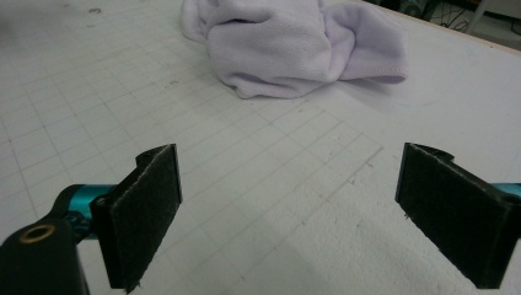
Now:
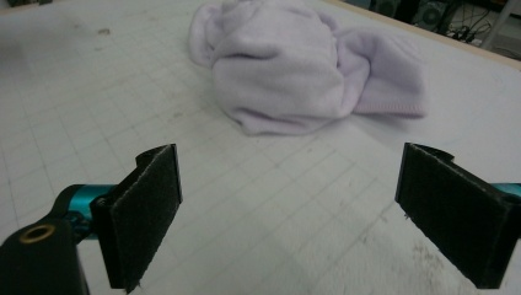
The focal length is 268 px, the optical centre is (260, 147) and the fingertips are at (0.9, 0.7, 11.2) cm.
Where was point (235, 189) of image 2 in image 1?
[231, 142]
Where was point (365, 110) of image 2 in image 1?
[351, 75]
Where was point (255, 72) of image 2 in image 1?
[249, 34]
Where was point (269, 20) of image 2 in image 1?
out of view
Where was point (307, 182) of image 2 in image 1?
[299, 136]
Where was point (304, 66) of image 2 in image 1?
[295, 29]
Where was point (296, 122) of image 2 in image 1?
[288, 85]
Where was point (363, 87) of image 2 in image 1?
[348, 56]
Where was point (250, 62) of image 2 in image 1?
[244, 25]
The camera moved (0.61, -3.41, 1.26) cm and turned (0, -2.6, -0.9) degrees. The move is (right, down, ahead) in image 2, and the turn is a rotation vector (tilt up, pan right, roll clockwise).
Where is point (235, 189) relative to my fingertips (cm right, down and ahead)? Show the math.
Same point in image 1: (231, 142)
Lens distortion: small
With the camera's turn undone = (231, 142) rotated by (0, 2.6, 0.9) degrees = (243, 142)
Parallax in y = 142 - 189 = -47 px
Pixels from centre = 142 - 147 = -5 px
Depth = (focal length × move down - pixels from centre × move ahead) / parallax = (268 × (-3.41) - (-5) × 1.26) / (-47) = (-913.88 - (-6.3)) / (-47) = -907.58 / (-47) = 19.3 cm
Right of the camera = (x - centre x) × depth / focal length = (235 - 260) × 19.3 / 268 = -1.8 cm
Down from the camera = (y - centre y) × depth / focal length = (189 - 147) × 19.3 / 268 = 3.0 cm
Offset = (right, down, depth) - fingertips = (-1.8, 3.0, 19.3) - (0.9, 0.7, 11.2) = (-2.7, 2.3, 8.1) cm
Between the fingers? no
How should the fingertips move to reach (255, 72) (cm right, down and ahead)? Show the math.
Same point in image 1: (249, 34)
Lens distortion: small
With the camera's turn undone = (249, 34) rotated by (0, 2.6, 0.9) degrees = (263, 34)
Parallax in y = 34 - 72 = -38 px
Pixels from centre = 34 - 147 = -113 px
Depth = (focal length × move down - pixels from centre × move ahead) / parallax = (268 × (-3.41) - (-113) × 1.26) / (-38) = (-913.88 - (-142.38)) / (-38) = -771.5 / (-38) = 20.3 cm
Right of the camera = (x - centre x) × depth / focal length = (255 - 260) × 20.3 / 268 = -0.4 cm
Down from the camera = (y - centre y) × depth / focal length = (72 - 147) × 20.3 / 268 = -5.7 cm
Offset = (right, down, depth) - fingertips = (-0.4, -5.7, 20.3) - (0.9, 0.7, 11.2) = (-1.3, -6.4, 9.1) cm
Between the fingers? no
